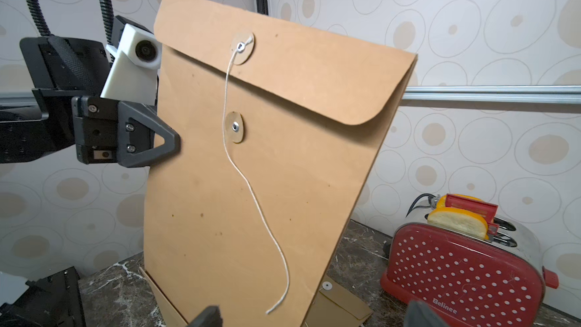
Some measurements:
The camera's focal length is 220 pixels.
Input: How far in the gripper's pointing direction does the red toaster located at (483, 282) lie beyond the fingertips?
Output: 8.7 inches
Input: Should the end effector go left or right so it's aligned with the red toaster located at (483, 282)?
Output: Right
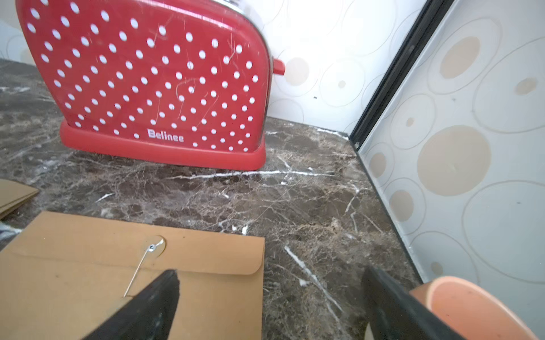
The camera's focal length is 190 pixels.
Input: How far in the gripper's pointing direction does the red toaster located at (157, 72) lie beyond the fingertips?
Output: 6.2 inches
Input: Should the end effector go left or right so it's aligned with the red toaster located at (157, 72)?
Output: Left
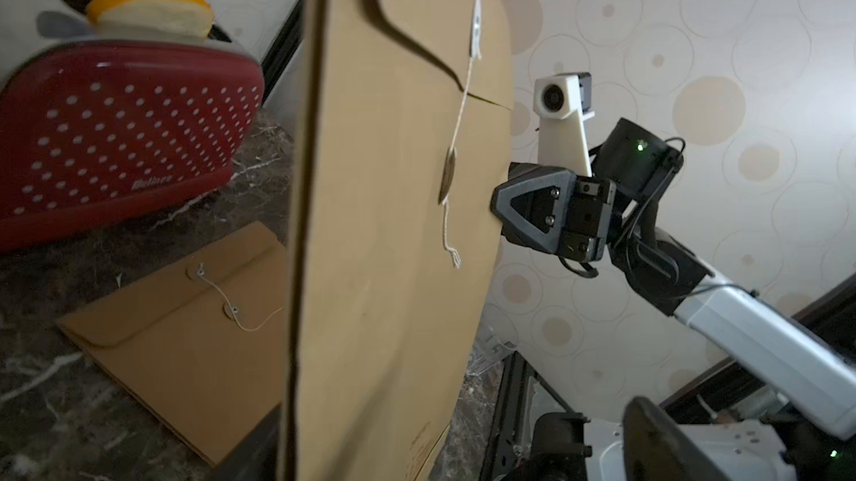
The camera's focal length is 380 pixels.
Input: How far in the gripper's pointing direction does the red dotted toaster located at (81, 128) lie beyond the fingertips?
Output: 9.0 inches
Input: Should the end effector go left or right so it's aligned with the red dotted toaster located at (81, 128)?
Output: Left
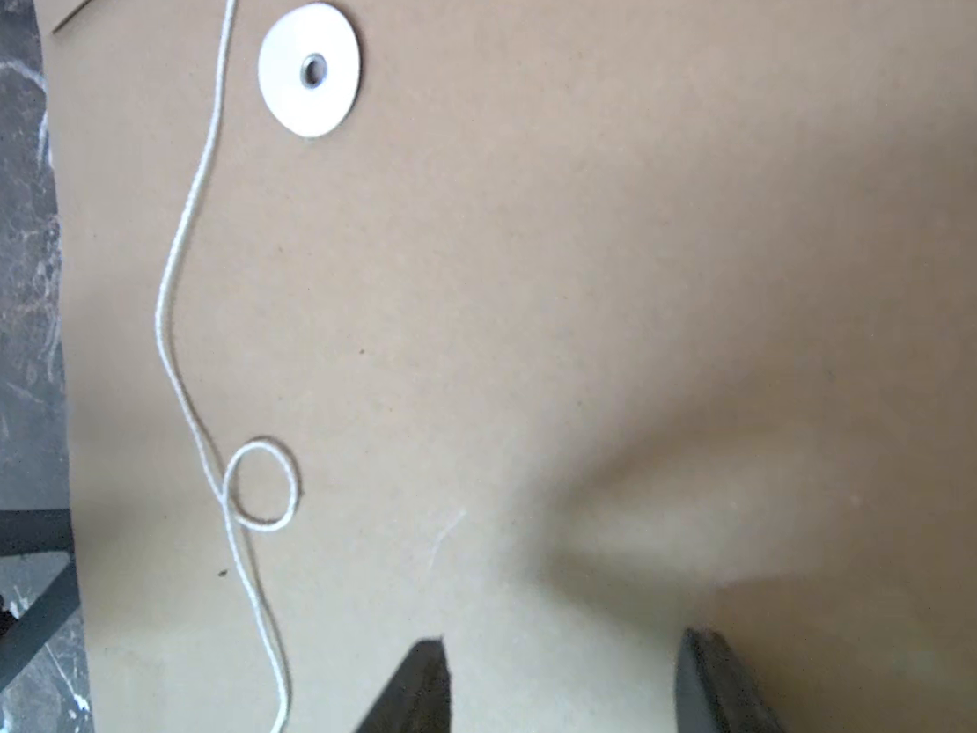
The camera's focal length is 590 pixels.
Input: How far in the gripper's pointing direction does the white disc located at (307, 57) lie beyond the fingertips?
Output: 3.0 inches
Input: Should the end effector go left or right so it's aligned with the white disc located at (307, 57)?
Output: Left
